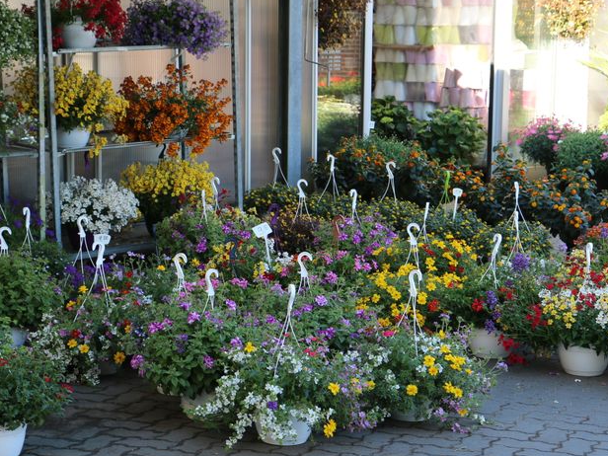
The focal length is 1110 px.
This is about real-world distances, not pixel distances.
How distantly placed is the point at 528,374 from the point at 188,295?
2.20 metres

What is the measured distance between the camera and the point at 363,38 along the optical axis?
36.2 feet

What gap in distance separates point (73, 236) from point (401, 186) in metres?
3.28

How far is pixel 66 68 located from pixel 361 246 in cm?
246

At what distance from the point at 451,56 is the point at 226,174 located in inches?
141

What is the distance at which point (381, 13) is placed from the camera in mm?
12417

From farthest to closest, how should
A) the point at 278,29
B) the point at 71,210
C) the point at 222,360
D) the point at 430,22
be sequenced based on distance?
the point at 430,22, the point at 278,29, the point at 71,210, the point at 222,360

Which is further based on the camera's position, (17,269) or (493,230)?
(493,230)

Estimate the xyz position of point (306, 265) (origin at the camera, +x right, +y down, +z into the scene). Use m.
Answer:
(0.02, 0.23, 7.07)

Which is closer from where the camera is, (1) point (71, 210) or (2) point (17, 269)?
(2) point (17, 269)

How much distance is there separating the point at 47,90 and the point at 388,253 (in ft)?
8.67

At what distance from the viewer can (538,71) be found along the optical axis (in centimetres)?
1325

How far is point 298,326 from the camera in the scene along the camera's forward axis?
5.79m

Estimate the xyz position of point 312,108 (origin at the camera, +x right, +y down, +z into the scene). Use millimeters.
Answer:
(81, -1157, 10735)

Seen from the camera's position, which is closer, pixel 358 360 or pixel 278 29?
pixel 358 360

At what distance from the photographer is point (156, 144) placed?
8525 millimetres

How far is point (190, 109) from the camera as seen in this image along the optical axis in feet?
28.2

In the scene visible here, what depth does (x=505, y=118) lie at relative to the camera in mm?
12824

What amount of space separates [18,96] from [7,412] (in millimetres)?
3415

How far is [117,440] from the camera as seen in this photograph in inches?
218

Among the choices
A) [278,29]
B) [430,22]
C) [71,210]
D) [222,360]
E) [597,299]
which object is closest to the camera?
[222,360]

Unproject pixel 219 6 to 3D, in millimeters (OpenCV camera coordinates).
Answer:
(-750, -1969, 9868)

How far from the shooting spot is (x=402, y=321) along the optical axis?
6.23 metres
